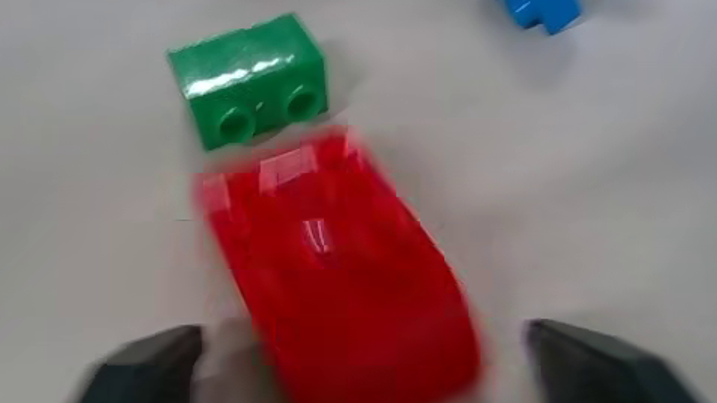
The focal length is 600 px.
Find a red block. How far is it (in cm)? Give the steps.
Pixel: (341, 303)
Edge pixels: (253, 323), (432, 242)
Apparent span = sqrt((432 - 253)**2 + (323 - 242)**2) = 196 px
Actual span ~ 3.1 cm
Distance from the camera = focal length * actual span / apparent span = 600 * 3.1 / 196 = 9.5 cm
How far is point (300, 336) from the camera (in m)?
0.087
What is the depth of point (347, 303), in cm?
9.0
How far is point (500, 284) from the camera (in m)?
0.109
